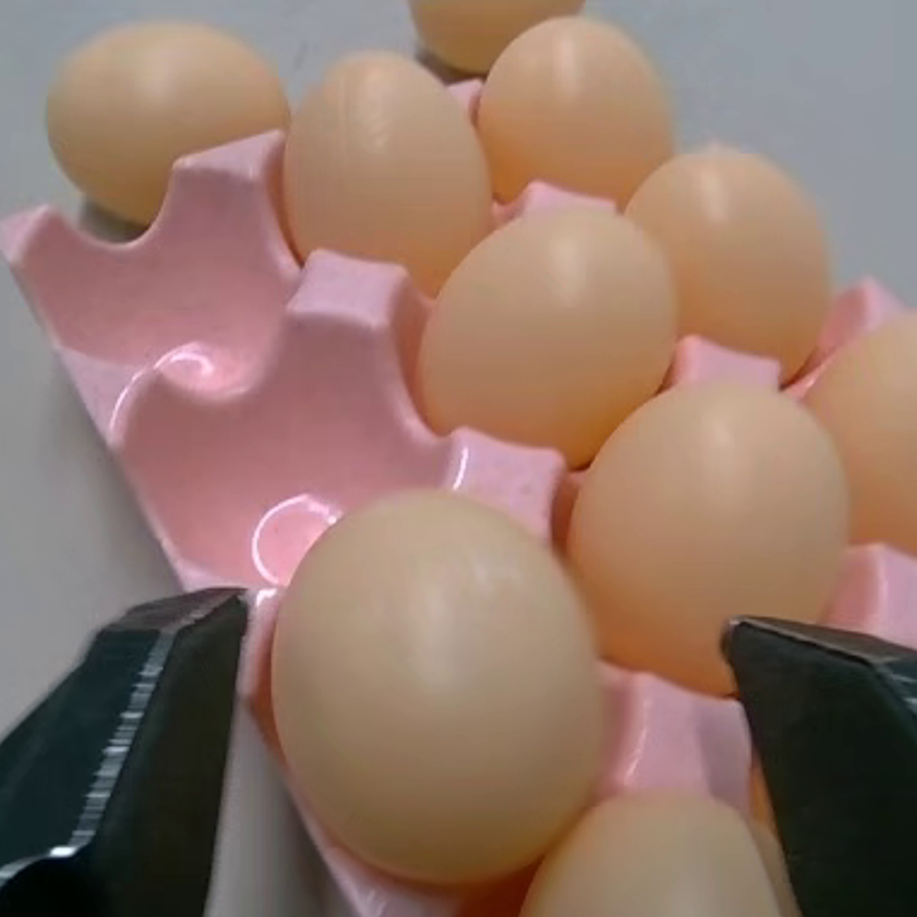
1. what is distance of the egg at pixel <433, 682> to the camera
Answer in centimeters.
Approximately 10.1 cm.
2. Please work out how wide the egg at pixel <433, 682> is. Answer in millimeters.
Something like 37 mm.
